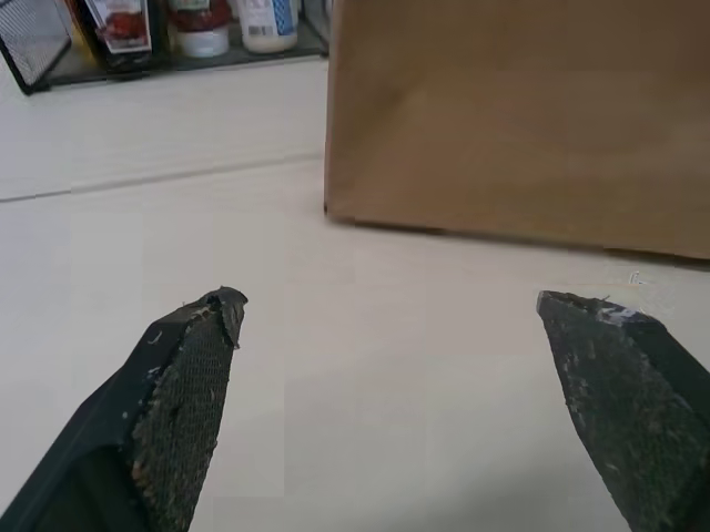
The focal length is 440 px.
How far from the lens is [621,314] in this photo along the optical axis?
0.243 feet

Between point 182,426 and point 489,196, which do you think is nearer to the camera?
point 182,426

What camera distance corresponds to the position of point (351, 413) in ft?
0.495

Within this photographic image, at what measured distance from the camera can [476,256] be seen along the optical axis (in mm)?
215

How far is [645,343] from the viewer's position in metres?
0.067

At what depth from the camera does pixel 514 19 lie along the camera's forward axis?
0.160m

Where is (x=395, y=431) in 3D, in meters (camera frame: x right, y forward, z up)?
(0.014, 0.145, -0.055)

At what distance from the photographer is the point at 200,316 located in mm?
82

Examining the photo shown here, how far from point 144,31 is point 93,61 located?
3.13 inches

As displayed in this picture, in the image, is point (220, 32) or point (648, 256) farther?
point (220, 32)

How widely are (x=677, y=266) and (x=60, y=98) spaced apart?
1.562ft

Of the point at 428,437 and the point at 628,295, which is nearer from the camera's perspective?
the point at 428,437

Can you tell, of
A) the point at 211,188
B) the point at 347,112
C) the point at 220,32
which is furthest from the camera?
the point at 220,32

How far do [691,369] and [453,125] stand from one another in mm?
146

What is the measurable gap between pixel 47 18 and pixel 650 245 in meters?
0.569

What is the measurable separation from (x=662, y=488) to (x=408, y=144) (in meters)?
0.160

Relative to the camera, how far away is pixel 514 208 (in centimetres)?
20.1

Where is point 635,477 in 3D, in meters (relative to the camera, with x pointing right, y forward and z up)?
(0.045, 0.069, -0.034)

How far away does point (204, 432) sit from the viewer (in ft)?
0.261

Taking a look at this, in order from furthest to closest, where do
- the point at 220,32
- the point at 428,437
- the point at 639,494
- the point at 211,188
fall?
1. the point at 220,32
2. the point at 211,188
3. the point at 428,437
4. the point at 639,494

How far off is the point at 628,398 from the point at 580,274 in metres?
0.150

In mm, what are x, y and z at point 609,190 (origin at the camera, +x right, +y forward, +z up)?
(110, 186, 33)

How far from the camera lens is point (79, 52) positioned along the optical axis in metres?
0.451
